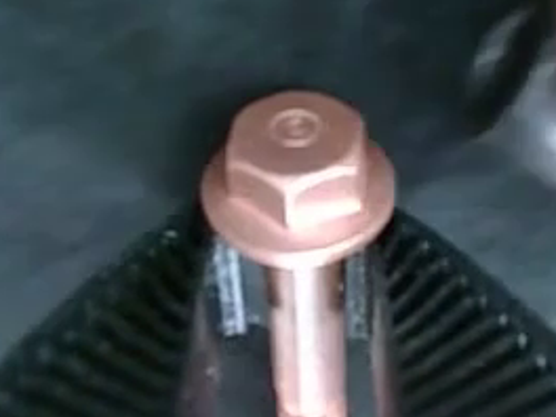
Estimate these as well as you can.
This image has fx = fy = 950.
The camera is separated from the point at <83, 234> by 13.2 cm.
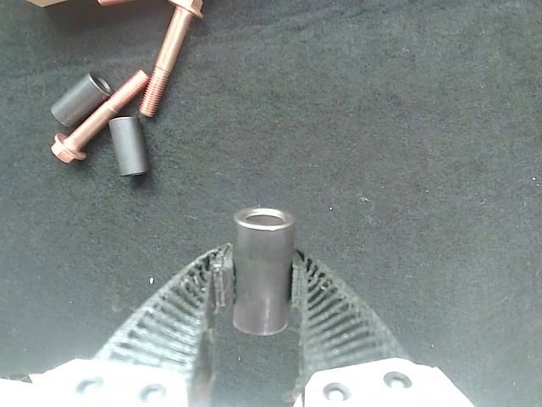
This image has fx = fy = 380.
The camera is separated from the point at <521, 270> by 21.6 cm.
